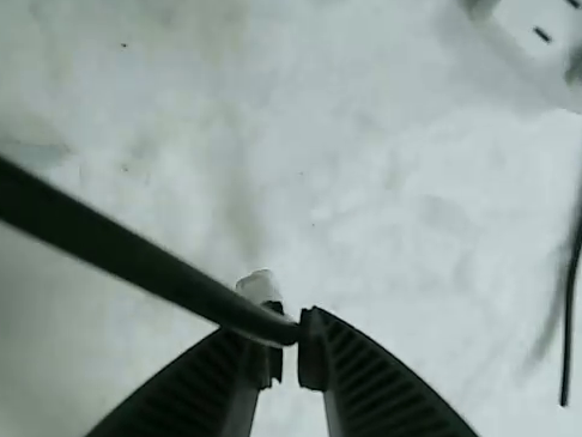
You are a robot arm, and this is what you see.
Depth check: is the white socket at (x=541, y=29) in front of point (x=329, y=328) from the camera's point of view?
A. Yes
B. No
B.
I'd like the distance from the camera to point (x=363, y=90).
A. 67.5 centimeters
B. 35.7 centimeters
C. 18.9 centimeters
C.
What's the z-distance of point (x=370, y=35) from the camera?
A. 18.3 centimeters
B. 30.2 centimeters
A.
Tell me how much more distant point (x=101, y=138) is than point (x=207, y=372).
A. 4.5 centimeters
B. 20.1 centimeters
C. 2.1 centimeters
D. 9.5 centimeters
D.
